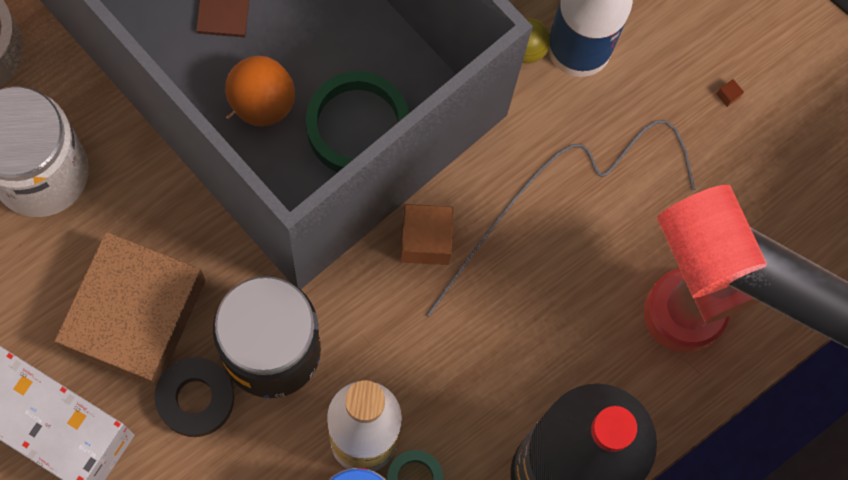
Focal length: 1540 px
In camera coordinates, the jar @ column 267, row 336 has a depth of 1.3 m.
Between the block @ column 427, row 234 and the bottle @ column 589, row 438, the nearer to the camera turns out to be the bottle.
In camera coordinates, pixel column 247, row 385 has a depth of 1.3 m.
From the lens, pixel column 192, row 91 is about 1.5 m away.
The 3D distance between the bottle @ column 589, row 438 and the jar @ column 267, row 336 comes to 0.3 m.
